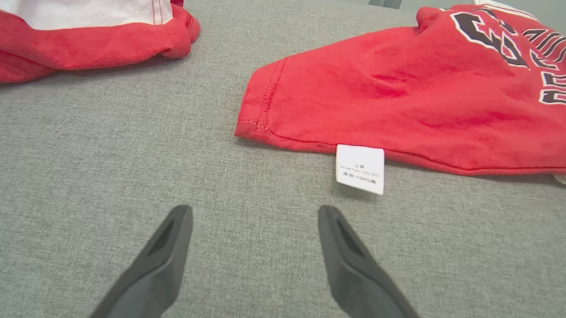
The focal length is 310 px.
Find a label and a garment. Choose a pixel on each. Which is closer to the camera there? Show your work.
Label: pixel (360, 168), depth ≈ 17.1 cm
Garment: pixel (446, 105), depth ≈ 20.2 cm
Depths: 17.1 < 20.2
Closer to the camera: label
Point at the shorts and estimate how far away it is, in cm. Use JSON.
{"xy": [27, 28], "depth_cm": 19.2}
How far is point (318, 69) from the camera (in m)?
0.218
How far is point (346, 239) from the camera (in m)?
0.090
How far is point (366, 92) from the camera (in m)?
0.219
